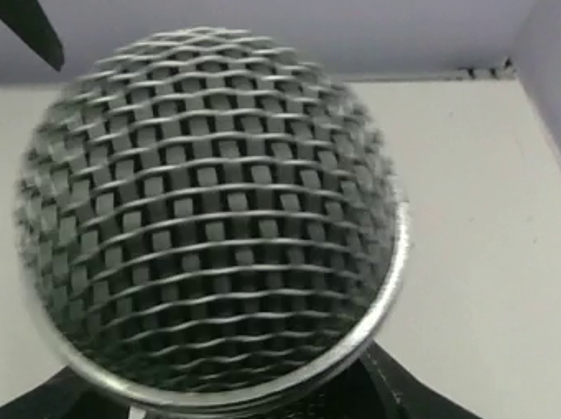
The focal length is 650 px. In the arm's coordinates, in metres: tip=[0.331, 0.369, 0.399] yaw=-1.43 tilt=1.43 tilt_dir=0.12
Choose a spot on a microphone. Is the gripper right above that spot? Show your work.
Microphone: at (213, 211)
Where the gripper would land: (236, 348)
Gap right in the image ≈ -0.009 m
Gap up in the image ≈ -0.007 m (as if seen from straight overhead; perspective puts the point's pixel above the landing spot)
Image right, in the arm's axes = (cos(yaw), sin(yaw)) = (cos(-1.43), sin(-1.43)) = (0.140, -0.990)
Image up, in the arm's axes = (-sin(yaw), cos(yaw)) = (0.990, 0.140)
Move = gap right * image right + gap up * image up = -0.009 * (0.140, -0.990) + (-0.007) * (0.990, 0.140) = (-0.008, 0.008) m
Target = tip + move = (0.331, 0.369) + (-0.008, 0.008) = (0.323, 0.377) m
Distance to move = sqrt((-0.008)^2 + 0.008^2) = 0.011 m
Lined up (within 0.02 m)? 0.011 < 0.02, so yes
